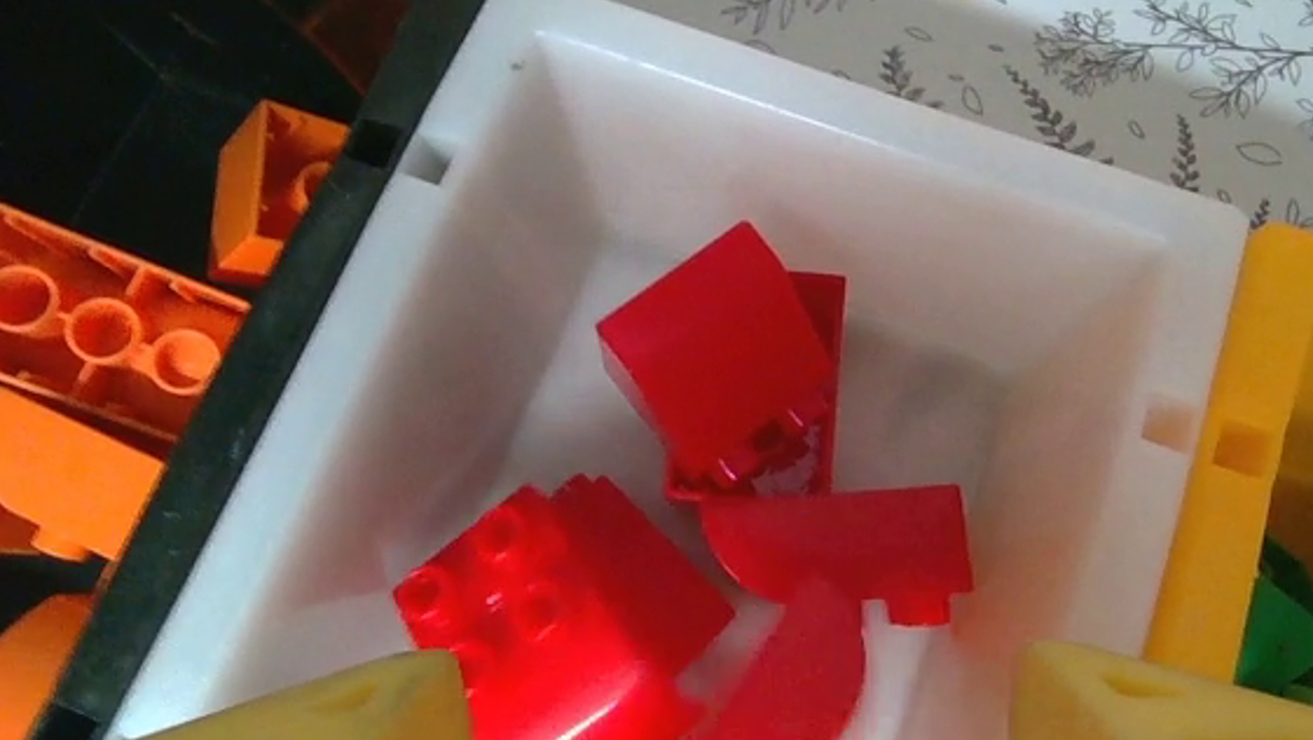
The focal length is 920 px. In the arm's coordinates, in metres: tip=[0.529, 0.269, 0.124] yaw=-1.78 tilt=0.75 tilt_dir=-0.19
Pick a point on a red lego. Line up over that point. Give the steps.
Red lego: pixel (572, 612)
Going straight down, the gripper lands at: (742, 670)
Gap right in the picture ~ -0.027 m
Gap up in the picture ~ 0.010 m
Picture right, in the arm's axes = (cos(yaw), sin(yaw)) = (cos(-1.78), sin(-1.78)) = (-0.208, -0.978)
Picture up, in the arm's axes = (-sin(yaw), cos(yaw)) = (0.978, -0.208)
Move = gap right * picture right + gap up * picture up = -0.027 * (-0.208, -0.978) + 0.010 * (0.978, -0.208) = (0.015, 0.024) m
Goal = tip + move = (0.529, 0.269) + (0.015, 0.024) = (0.544, 0.293) m
Distance to move = sqrt(0.015**2 + 0.024**2) = 0.028 m
Lined up already (within 0.02 m)? 0.028 >= 0.02, so no
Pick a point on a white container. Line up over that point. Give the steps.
White container: pixel (1040, 293)
Going straight down, the gripper lands at: (742, 670)
Gap right in the picture ~ 0.053 m
Gap up in the picture ~ 0.060 m
Picture right, in the arm's axes = (cos(yaw), sin(yaw)) = (cos(-1.78), sin(-1.78)) = (-0.208, -0.978)
Picture up, in the arm's axes = (-sin(yaw), cos(yaw)) = (0.978, -0.208)
Move = gap right * picture right + gap up * picture up = 0.053 * (-0.208, -0.978) + 0.060 * (0.978, -0.208) = (0.048, -0.064) m
Goal = tip + move = (0.529, 0.269) + (0.048, -0.064) = (0.577, 0.205) m
Distance to move = sqrt(0.048**2 + (-0.064)**2) = 0.080 m
Lined up already (within 0.02 m)? 0.080 >= 0.02, so no
